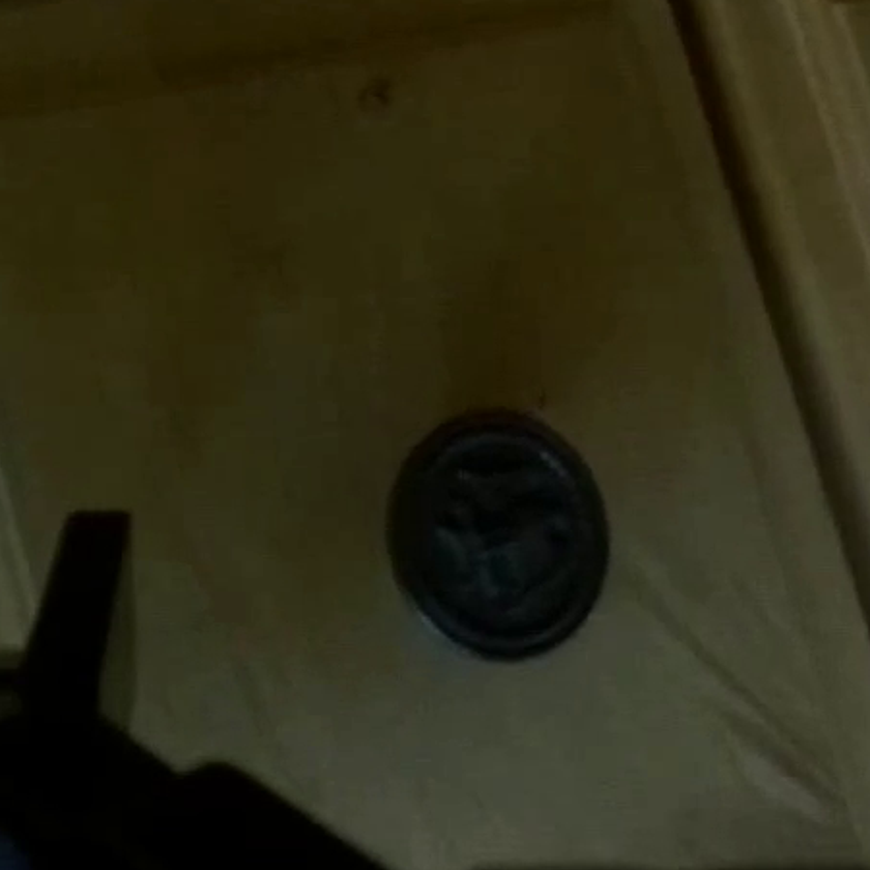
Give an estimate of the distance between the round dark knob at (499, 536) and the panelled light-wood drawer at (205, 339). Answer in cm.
~4.5cm
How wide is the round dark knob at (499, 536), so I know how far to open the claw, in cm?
~2.9cm
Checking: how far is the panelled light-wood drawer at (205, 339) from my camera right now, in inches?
~7.2in
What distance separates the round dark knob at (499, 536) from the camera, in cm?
~17.3cm
